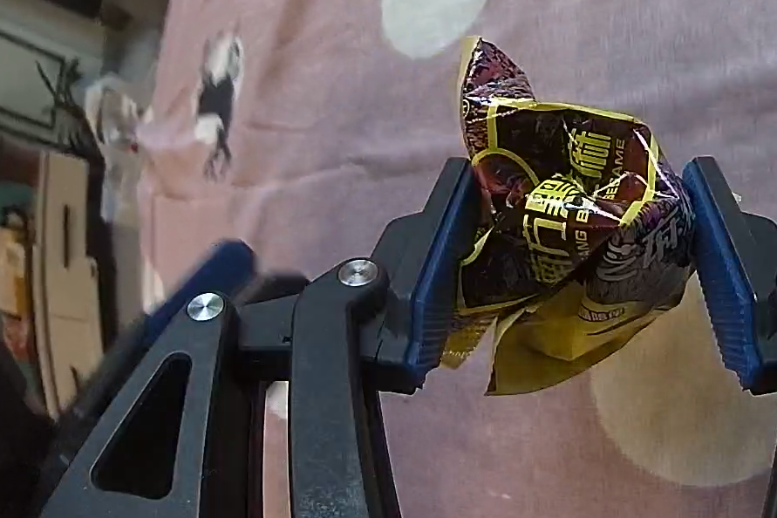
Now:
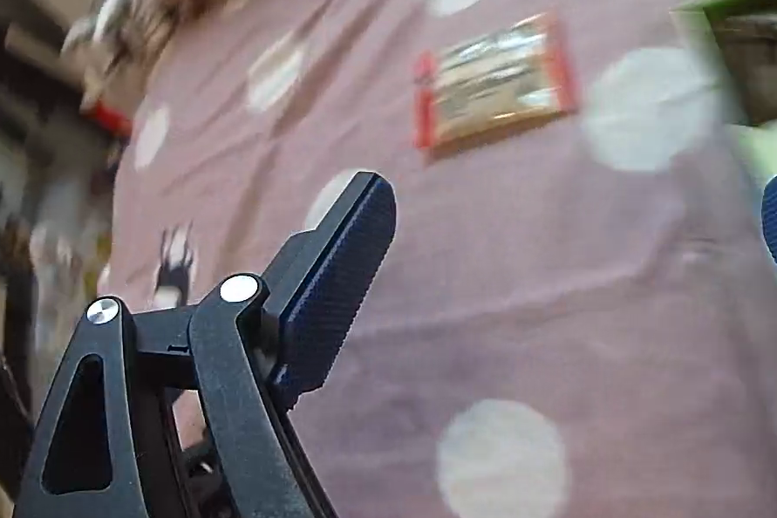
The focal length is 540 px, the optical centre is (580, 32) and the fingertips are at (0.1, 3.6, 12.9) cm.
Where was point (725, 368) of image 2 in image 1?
out of view
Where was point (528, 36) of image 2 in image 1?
out of view
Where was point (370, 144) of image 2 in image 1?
out of view
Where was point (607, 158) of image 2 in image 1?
out of view
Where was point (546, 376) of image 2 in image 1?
out of view
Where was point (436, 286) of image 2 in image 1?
[600, 51]
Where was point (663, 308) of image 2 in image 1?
out of view
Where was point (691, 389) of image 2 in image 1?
out of view
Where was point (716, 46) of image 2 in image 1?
out of view
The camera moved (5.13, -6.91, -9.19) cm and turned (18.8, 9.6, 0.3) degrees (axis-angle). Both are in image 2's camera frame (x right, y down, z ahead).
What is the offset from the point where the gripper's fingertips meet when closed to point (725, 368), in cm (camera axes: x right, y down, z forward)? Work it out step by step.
Match in image 1: out of view, so can't triangulate
Depth by eye ~ 18.1 cm
Right of the camera ~ 5.8 cm
Down from the camera ~ 13.5 cm
Offset = (right, down, depth) - fingertips = (5.8, 13.5, 18.1) - (0.1, 3.6, 12.9) = (5.7, 9.9, 5.2) cm
If I closed now, would that point be between the fingertips? no
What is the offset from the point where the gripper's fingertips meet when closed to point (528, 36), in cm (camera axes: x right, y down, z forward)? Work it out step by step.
Match in image 1: out of view, so can't triangulate
Depth by eye ~ 32.2 cm
Right of the camera = (x - centre x) * depth / focal length = (528 - 580) * 32.2 / 540 = -3.1 cm
Down from the camera = (y - centre y) * depth / focal length = (36 - 32) * 32.2 / 540 = 0.2 cm
Offset = (right, down, depth) - fingertips = (-3.1, 0.2, 32.2) - (0.1, 3.6, 12.9) = (-3.2, -3.4, 19.3) cm
If I closed now, would that point be between the fingertips? no
